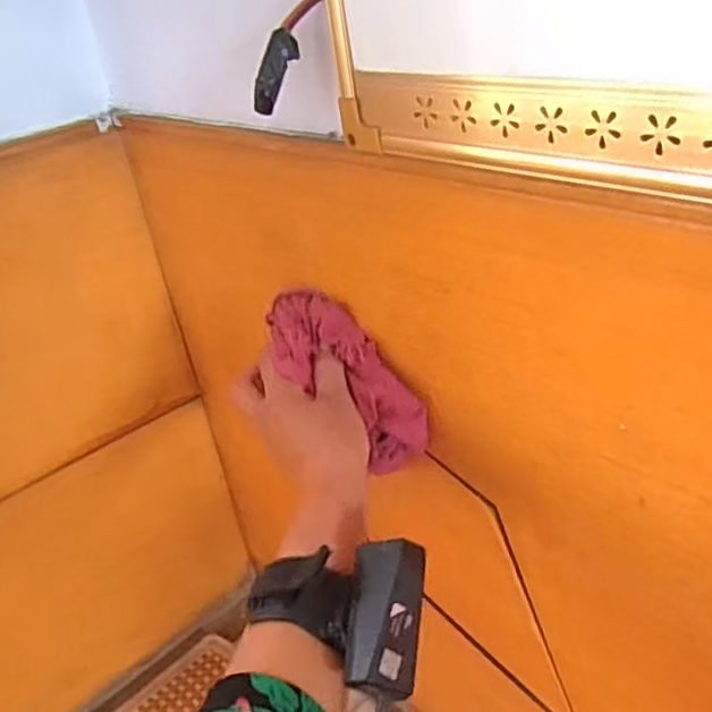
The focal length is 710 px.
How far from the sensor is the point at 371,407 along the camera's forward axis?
1.559 feet

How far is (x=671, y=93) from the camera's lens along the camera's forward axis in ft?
0.90

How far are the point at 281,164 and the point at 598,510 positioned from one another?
0.30 meters

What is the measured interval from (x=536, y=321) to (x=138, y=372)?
0.46 meters

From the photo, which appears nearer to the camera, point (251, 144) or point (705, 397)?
point (705, 397)

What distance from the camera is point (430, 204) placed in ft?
1.31

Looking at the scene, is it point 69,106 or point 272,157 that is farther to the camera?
point 69,106

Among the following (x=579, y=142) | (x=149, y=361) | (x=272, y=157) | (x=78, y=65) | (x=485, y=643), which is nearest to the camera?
(x=579, y=142)

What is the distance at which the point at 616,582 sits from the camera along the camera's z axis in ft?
1.42

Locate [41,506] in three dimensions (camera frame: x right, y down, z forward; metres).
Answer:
(-0.314, 0.150, 0.712)

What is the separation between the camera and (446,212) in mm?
396

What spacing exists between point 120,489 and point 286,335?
369mm

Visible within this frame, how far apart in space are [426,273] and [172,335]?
0.38 metres

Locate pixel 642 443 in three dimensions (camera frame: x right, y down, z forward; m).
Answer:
(0.148, 0.045, 0.369)

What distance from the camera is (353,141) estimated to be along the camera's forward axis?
1.349ft

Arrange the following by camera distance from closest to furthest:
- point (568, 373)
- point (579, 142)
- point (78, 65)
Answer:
point (579, 142) → point (568, 373) → point (78, 65)

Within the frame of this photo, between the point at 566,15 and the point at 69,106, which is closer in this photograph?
the point at 566,15

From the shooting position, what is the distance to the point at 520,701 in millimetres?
577

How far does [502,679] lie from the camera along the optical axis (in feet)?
1.91

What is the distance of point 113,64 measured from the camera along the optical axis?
61.7cm

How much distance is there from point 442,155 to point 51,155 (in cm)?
40.8

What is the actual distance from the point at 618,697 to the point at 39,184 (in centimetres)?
61.3

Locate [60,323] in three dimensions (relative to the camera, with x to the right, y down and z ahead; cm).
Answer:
(-27.9, -3.1, 67.5)
